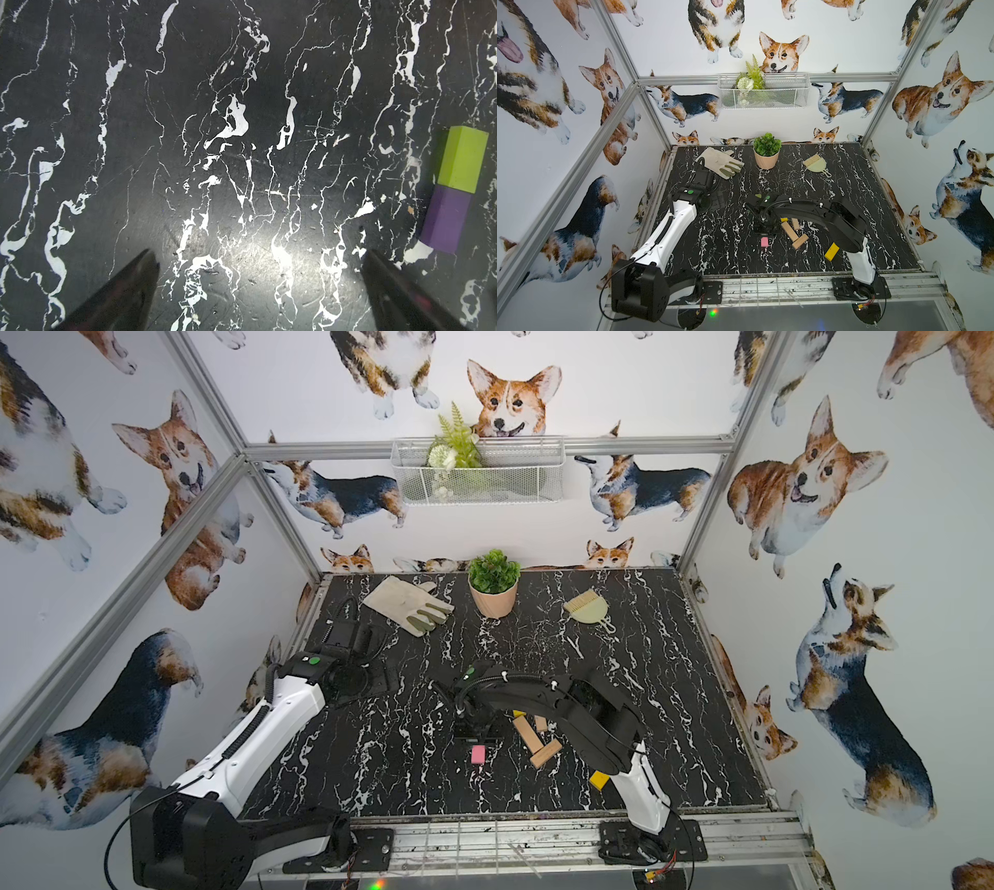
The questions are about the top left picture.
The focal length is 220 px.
Question: Find: distance between gripper tips and the lime green block at pixel x=462, y=163.
A) 11.7 cm
B) 47.7 cm
C) 96.1 cm
D) 23.6 cm
Answer: D)

